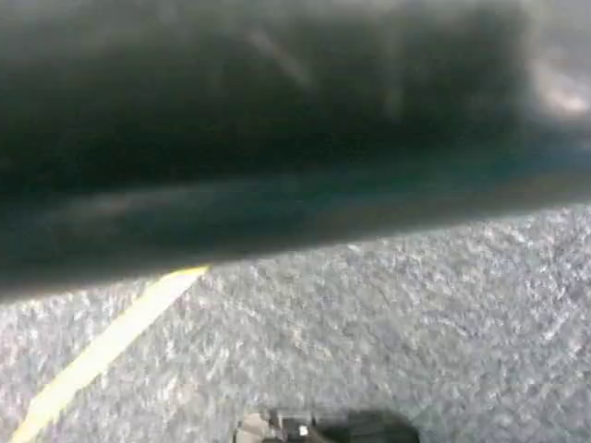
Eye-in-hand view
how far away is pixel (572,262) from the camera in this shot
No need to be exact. It's about 23 centimetres away.
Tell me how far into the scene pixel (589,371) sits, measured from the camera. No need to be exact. 23 centimetres or so.
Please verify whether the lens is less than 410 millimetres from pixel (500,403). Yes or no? Yes.
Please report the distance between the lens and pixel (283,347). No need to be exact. Close to 25 centimetres.
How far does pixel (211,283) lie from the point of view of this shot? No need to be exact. I'd say 25 centimetres.
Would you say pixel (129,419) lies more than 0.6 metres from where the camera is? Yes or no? No.
